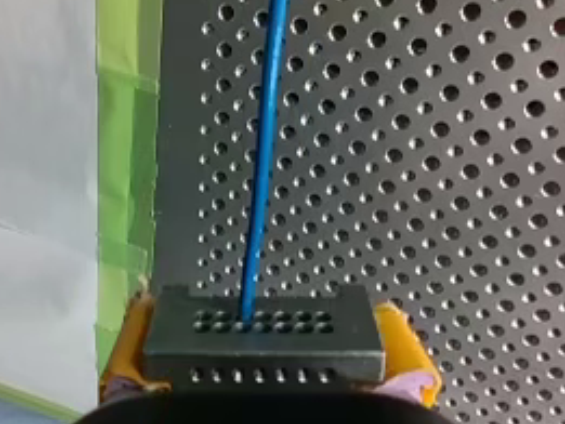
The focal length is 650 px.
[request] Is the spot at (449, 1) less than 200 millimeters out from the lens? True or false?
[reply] false
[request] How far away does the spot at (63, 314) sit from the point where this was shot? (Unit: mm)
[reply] 521 millimeters
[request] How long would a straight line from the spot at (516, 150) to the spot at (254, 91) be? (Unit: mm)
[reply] 142 millimeters
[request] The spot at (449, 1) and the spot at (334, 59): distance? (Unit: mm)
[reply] 62 millimeters
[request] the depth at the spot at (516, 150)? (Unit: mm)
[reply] 339 millimeters
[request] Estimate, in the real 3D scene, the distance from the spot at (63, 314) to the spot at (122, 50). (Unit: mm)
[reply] 245 millimeters
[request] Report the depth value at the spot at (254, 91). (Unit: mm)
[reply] 367 millimeters
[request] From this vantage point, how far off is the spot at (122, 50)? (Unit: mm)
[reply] 374 millimeters
